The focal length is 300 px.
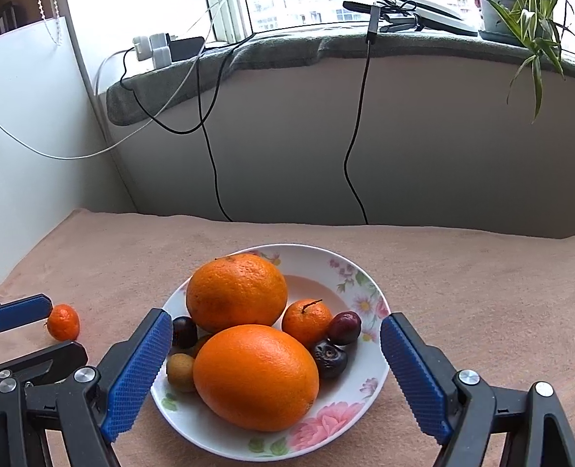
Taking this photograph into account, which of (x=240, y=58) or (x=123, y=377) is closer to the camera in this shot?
(x=123, y=377)

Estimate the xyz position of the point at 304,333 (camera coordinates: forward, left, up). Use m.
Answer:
(0.194, -0.012, -0.067)

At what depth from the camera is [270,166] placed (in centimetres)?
45.4

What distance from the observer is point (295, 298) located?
243 mm

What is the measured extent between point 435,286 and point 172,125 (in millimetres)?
451

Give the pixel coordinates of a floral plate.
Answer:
(362, 289)

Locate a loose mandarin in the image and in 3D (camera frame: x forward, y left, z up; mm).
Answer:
(63,322), at (231, 225, -91)

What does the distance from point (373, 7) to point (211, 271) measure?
380 millimetres

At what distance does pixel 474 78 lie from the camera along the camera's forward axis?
11.48 inches

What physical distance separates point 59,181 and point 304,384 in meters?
0.551

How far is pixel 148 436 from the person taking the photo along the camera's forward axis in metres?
0.164

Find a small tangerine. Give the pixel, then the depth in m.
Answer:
(306, 321), 0.196 m

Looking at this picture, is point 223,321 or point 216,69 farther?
point 216,69

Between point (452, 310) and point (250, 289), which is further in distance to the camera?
point (452, 310)

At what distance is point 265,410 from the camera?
134 mm

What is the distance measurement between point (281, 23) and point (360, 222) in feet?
3.188

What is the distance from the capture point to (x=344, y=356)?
0.180m

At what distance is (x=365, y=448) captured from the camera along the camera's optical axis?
14.7cm

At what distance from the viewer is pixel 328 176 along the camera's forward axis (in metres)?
0.437

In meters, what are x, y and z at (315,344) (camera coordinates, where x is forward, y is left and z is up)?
(0.186, -0.019, -0.073)
